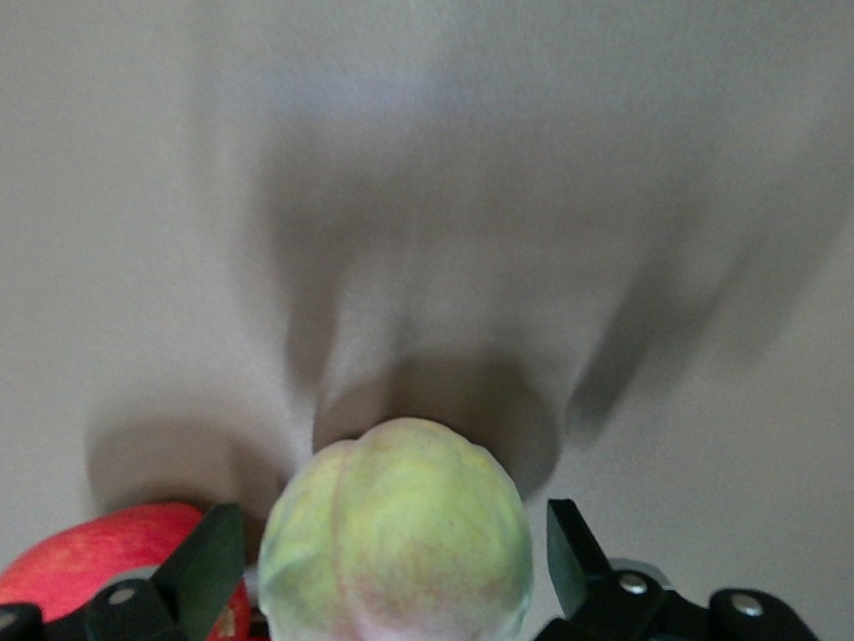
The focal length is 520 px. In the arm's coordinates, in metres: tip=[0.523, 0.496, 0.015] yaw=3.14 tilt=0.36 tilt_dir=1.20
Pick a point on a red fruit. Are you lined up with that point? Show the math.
Red fruit: pixel (94, 568)
Going straight down, the gripper lands at: (403, 479)
Offset right in the picture ≈ -0.084 m
Offset up in the picture ≈ -0.003 m
Picture right, in the arm's axes = (cos(yaw), sin(yaw)) = (cos(3.14), sin(3.14)) = (-1.000, 0.002)
Picture up, in the arm's axes = (-sin(yaw), cos(yaw)) = (-0.002, -1.000)
Move = offset right × picture right + offset up × picture up = -0.084 × (-1.000, 0.002) + (-0.003) × (-0.002, -1.000) = (0.084, 0.003) m
New position = tip + move = (0.523, 0.496) + (0.084, 0.003) = (0.607, 0.499) m
Length of the move = √(0.084² + 0.003²) = 0.084 m
Lined up (within 0.02 m)? 0.084 ≥ 0.02, so no
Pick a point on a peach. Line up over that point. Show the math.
Peach: pixel (394, 536)
Going straight down, the gripper lands at: (403, 479)
Offset right in the picture ≈ 0.005 m
Offset up in the picture ≈ 0.022 m, after correcting for the viewing angle (in raw pixels, the point is below the landing spot)
Picture right, in the arm's axes = (cos(yaw), sin(yaw)) = (cos(3.14), sin(3.14)) = (-1.000, 0.002)
Picture up, in the arm's axes = (-sin(yaw), cos(yaw)) = (-0.002, -1.000)
Move = offset right × picture right + offset up × picture up = 0.005 × (-1.000, 0.002) + 0.022 × (-0.002, -1.000) = (-0.005, -0.022) m
New position = tip + move = (0.523, 0.496) + (-0.005, -0.022) = (0.518, 0.474) m
Length of the move = √((-0.005)² + (-0.022)²) = 0.023 m
Lined up before the move (within 0.02 m)? 0.023 ≥ 0.02, so no
